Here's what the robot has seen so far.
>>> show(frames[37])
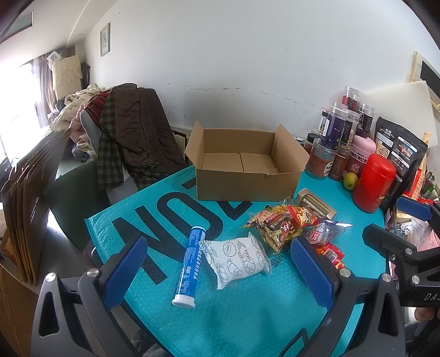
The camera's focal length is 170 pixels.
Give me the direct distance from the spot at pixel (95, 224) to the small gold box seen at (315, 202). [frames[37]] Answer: 48.6 centimetres
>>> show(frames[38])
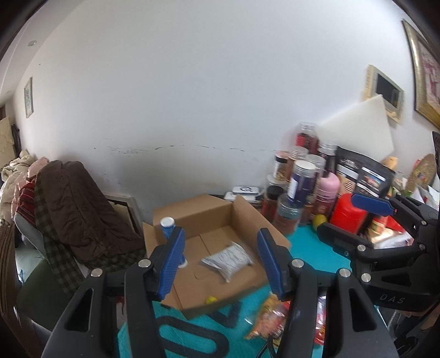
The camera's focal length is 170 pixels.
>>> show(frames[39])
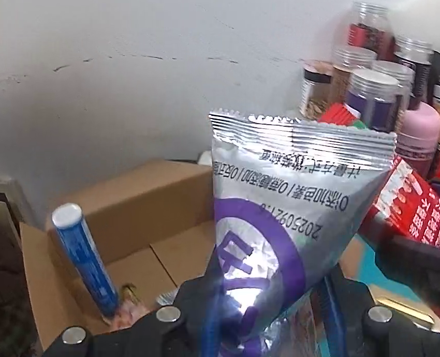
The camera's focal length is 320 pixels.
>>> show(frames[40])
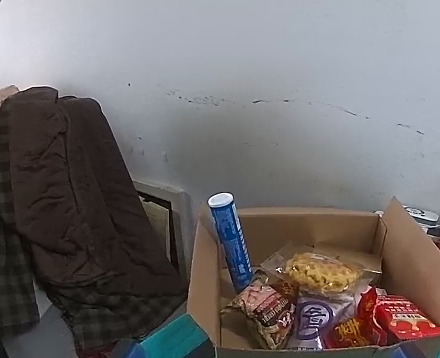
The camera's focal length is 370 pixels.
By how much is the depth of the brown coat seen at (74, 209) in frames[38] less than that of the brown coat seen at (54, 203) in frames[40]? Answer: 24.5 centimetres
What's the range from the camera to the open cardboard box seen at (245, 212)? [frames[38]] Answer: 43.9 centimetres
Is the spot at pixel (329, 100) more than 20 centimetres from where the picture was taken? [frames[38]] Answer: yes
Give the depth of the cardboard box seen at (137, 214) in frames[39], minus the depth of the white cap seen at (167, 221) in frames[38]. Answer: 5.1 centimetres
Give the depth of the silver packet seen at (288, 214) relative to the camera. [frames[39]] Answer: 8.5 centimetres
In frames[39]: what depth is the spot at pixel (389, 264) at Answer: 9.7 centimetres
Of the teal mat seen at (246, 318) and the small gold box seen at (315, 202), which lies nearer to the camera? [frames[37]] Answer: the teal mat
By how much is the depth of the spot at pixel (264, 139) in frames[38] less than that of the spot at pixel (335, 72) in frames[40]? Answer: 10.8 centimetres
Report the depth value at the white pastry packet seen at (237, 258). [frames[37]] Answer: 24.2 centimetres
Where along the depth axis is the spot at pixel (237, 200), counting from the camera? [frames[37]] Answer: 39.7 centimetres
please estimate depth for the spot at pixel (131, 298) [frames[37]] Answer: 19.8 centimetres
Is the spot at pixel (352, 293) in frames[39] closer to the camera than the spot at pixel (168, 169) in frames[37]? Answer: yes
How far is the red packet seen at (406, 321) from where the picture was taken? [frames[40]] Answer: 31.4 centimetres
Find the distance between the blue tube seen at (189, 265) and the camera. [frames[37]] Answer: 23.8 centimetres
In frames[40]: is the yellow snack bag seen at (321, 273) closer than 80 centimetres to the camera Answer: yes
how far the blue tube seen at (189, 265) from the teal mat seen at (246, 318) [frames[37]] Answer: 12.2 centimetres
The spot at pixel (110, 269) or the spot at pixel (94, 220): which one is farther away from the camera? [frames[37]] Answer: the spot at pixel (94, 220)
